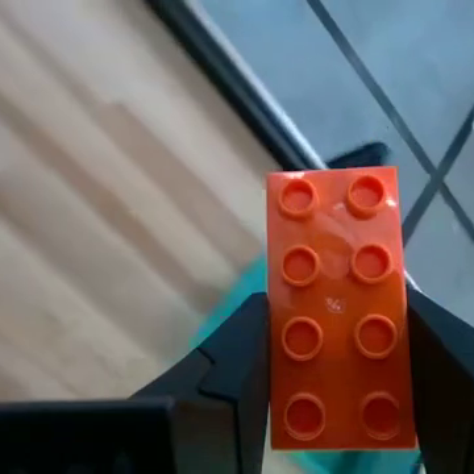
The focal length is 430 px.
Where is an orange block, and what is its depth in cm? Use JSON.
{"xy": [337, 285], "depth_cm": 9.6}
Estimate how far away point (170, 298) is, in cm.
30.6
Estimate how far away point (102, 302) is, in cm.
27.9
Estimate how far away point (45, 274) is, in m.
0.26
